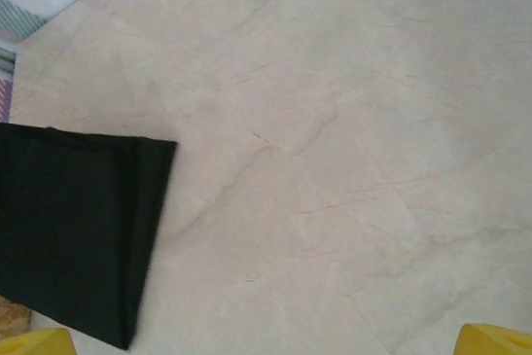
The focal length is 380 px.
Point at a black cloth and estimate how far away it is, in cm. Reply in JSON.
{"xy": [65, 247], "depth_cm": 40.6}
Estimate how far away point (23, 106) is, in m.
0.59
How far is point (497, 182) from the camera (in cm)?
20.6
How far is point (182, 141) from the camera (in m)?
0.36
